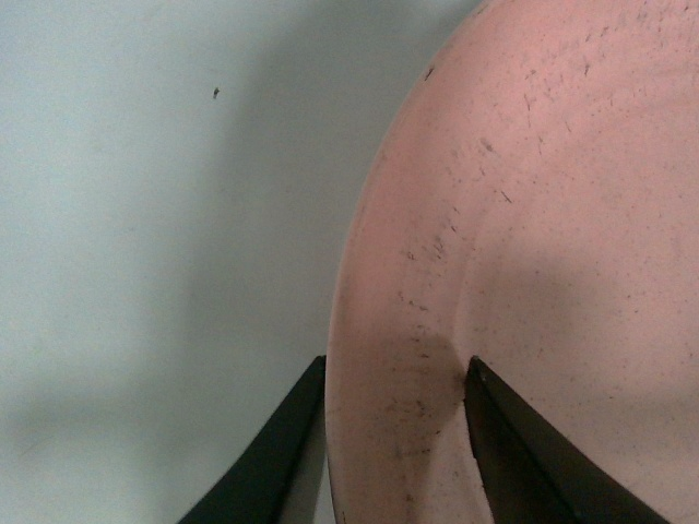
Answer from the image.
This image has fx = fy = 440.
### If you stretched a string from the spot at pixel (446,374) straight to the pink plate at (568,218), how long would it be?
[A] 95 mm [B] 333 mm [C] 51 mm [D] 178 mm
C

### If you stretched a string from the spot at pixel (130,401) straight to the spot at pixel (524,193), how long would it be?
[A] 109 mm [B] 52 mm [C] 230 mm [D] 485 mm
A

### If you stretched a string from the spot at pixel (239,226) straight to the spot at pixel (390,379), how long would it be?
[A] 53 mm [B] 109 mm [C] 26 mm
A

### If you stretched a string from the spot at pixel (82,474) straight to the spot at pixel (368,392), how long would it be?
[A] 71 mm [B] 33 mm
A

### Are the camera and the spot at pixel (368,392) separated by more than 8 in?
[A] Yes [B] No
B

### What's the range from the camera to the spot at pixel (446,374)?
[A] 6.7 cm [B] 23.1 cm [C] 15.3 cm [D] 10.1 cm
D

